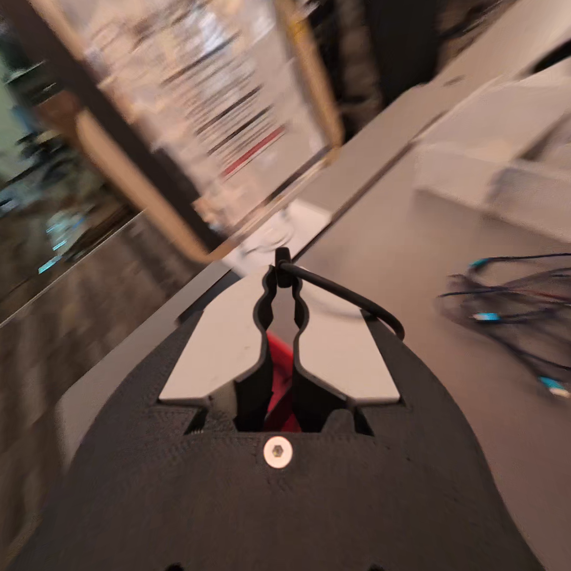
In terms of distance to the camera, between point column 29, row 199 and the dark grey hub near column 282, row 262 the larger belongs to point column 29, row 199.
The z-distance from the camera to point column 164, row 9 is 10.4in.
For point column 206, row 394 versus point column 112, row 105, the deeper object is point column 112, row 105.
The image puts point column 79, row 34 at a depth of 9.5in.
When point column 146, row 398 and point column 430, row 269 are compared by distance to the camera, the closer is point column 146, row 398.
